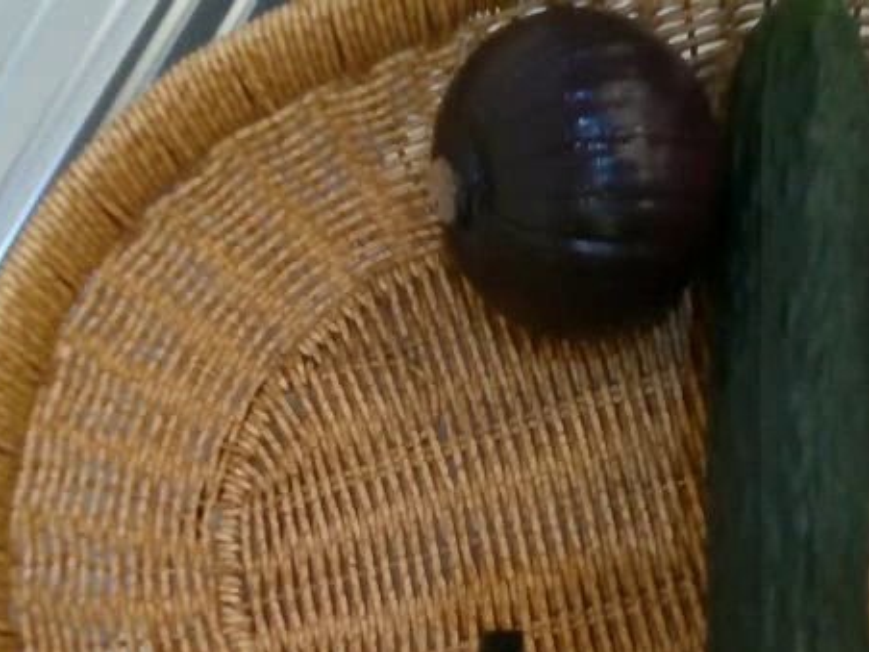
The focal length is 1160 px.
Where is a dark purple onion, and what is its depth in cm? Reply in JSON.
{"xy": [575, 139], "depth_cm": 27.7}
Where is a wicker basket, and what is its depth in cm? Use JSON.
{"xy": [260, 470], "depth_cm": 35.0}
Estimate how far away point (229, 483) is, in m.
0.35
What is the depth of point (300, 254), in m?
0.35
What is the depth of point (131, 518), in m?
0.34
